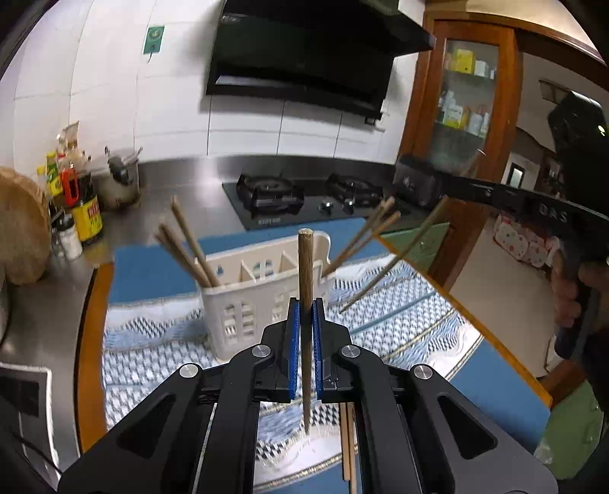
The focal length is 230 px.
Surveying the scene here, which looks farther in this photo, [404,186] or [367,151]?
[367,151]

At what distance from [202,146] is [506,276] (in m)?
3.45

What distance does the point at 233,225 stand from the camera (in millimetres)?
658

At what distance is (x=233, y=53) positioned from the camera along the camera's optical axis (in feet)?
2.06

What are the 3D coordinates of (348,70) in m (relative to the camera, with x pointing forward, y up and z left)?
(0.866, 0.822, -0.195)

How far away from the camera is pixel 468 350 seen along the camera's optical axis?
1.149 feet

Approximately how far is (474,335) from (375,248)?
34.8 cm

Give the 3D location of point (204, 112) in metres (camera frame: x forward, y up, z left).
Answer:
(0.780, 0.543, 0.416)

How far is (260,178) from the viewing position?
2.914 ft

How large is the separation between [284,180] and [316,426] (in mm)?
847

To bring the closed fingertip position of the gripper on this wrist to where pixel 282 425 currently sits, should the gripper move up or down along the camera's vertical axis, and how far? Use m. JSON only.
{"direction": "down", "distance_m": 0.189}

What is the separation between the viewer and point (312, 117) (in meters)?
1.02

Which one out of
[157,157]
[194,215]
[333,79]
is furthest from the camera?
[333,79]

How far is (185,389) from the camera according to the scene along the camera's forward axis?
5.6 centimetres

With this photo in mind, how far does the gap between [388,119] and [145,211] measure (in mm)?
1345

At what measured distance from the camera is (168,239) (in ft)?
0.52

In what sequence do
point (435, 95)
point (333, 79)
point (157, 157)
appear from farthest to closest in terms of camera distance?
point (435, 95) → point (333, 79) → point (157, 157)

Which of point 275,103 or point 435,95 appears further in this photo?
point 435,95

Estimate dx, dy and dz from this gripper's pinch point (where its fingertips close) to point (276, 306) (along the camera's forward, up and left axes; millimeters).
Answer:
(145, -39, 37)

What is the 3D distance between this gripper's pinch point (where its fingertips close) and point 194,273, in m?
0.12

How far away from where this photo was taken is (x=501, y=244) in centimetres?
296.9

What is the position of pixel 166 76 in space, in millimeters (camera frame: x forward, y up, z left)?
(608, 658, 544)

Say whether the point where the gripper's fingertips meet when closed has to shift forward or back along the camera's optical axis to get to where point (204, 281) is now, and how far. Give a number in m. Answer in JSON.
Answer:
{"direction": "forward", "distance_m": 0.077}

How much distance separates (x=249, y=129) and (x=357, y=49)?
0.66 meters

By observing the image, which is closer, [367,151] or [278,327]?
[278,327]

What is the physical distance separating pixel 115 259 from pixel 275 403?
1.452 feet

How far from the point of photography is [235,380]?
6.3 cm
